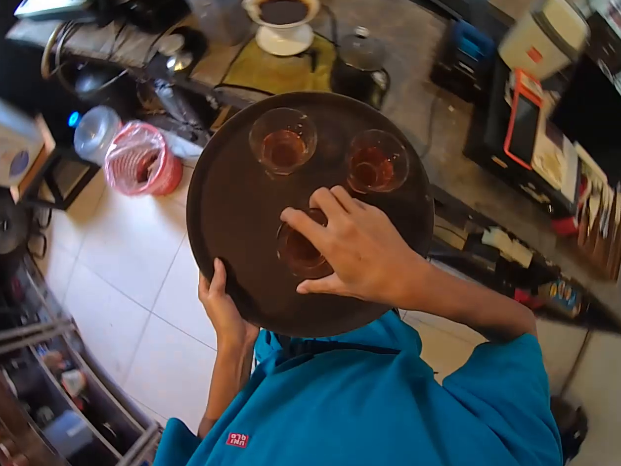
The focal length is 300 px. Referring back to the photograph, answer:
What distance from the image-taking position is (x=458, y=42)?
53.9 centimetres

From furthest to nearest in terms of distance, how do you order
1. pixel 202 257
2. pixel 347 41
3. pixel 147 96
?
1. pixel 147 96
2. pixel 347 41
3. pixel 202 257

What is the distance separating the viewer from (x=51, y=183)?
4.526ft

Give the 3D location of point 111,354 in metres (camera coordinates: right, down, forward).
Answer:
(-1.159, 0.751, 1.420)

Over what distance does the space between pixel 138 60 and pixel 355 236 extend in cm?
71.3

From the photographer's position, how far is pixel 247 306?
400 mm

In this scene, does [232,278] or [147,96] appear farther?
[147,96]

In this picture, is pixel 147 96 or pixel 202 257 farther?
pixel 147 96

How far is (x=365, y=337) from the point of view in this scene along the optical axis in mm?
503

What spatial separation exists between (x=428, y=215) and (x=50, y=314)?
6.751 feet

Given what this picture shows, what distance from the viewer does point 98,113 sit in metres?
1.099

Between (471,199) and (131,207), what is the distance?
1653mm

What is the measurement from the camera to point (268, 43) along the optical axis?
1.626ft

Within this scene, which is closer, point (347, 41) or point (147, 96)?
point (347, 41)

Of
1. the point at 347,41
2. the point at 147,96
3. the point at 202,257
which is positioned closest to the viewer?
the point at 202,257

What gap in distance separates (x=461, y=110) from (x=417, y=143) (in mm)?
161

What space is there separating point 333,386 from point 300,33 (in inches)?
23.05

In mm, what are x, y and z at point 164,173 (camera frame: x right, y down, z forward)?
(-640, -260, 1209)

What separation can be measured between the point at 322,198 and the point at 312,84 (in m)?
0.388

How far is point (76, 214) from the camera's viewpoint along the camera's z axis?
57.20 inches

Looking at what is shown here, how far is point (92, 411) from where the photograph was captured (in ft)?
3.786

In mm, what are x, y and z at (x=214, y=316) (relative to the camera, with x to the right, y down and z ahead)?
(-120, 108, 363)

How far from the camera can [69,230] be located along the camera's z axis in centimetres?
144.8
